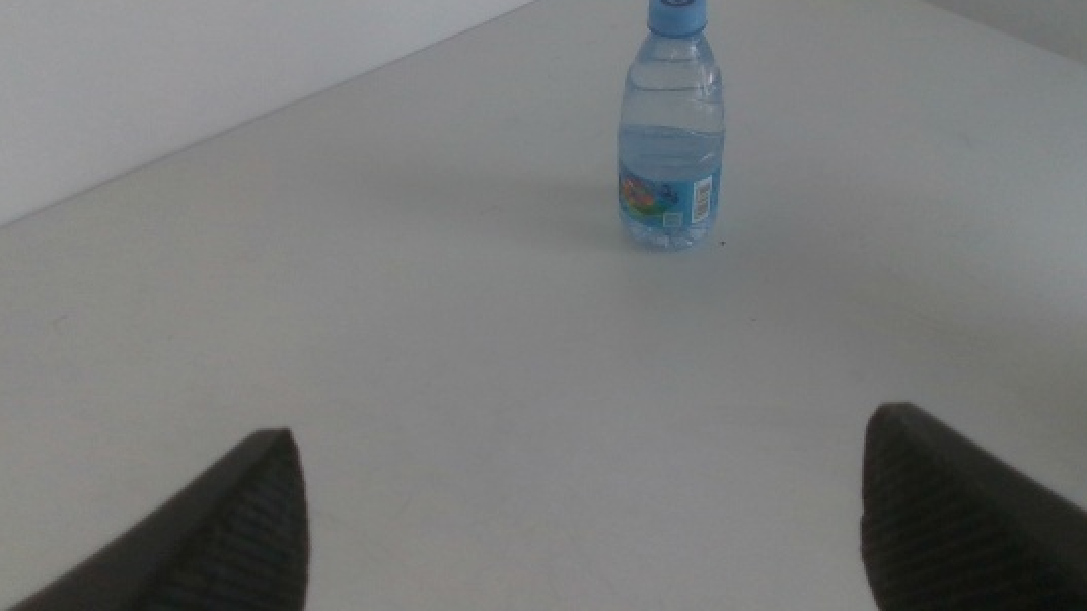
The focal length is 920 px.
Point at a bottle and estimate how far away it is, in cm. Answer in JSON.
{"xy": [674, 112], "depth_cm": 51.6}
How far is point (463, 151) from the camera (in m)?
0.67
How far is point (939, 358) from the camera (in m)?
0.50
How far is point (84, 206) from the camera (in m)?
0.65
